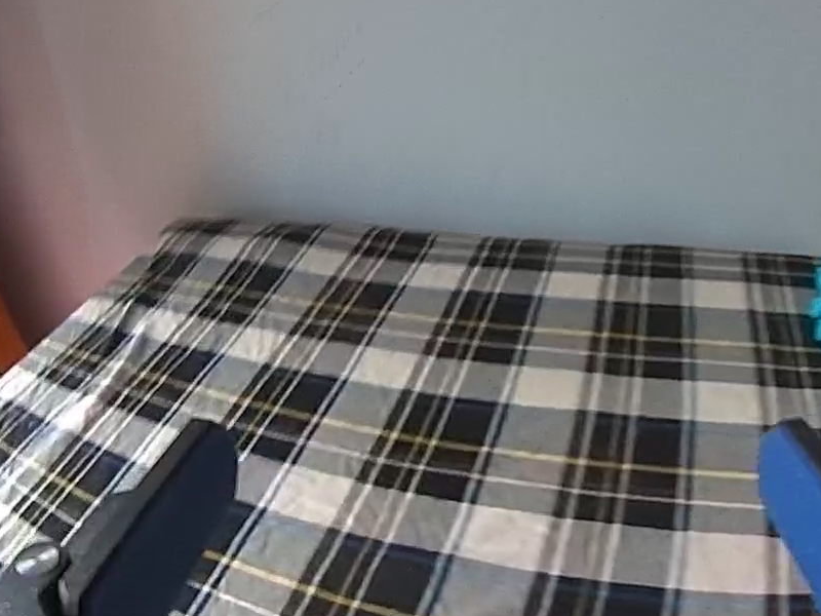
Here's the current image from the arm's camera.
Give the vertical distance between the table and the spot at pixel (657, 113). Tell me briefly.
Its height is 66 millimetres.
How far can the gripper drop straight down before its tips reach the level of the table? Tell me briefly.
I'd estimate 69 millimetres.
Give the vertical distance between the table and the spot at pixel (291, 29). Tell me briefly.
It's 116 millimetres up.
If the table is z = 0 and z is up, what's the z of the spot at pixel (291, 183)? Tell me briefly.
It's 22 millimetres up.
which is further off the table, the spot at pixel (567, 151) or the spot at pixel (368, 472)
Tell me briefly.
The spot at pixel (567, 151) is higher.
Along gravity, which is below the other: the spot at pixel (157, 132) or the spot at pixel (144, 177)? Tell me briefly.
The spot at pixel (144, 177) is lower.
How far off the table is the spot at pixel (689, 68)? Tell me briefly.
Its height is 89 millimetres.
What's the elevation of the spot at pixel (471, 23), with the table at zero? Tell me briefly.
It's 112 millimetres up.
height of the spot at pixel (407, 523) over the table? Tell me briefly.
Its height is 0 millimetres.
